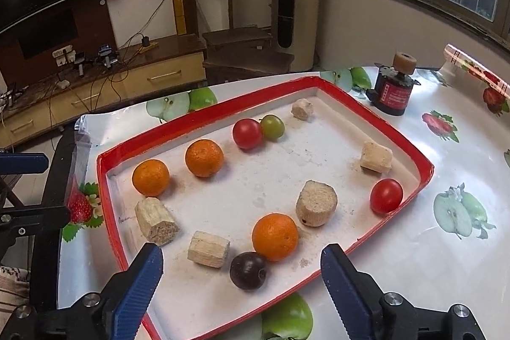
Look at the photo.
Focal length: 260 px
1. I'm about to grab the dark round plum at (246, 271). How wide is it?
To fit around the dark round plum at (246, 271), the fingers should spread 1.0 in.
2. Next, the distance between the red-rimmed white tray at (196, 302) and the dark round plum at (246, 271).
The Euclidean distance from the red-rimmed white tray at (196, 302) to the dark round plum at (246, 271) measures 1.8 in.
